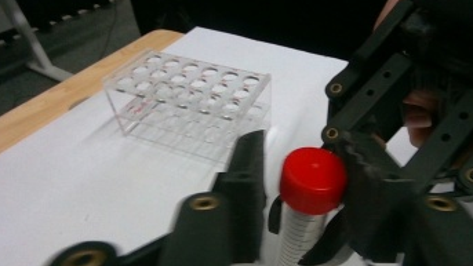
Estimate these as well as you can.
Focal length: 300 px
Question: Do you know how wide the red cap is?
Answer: 0.8 in

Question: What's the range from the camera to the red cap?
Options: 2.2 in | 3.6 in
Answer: 3.6 in

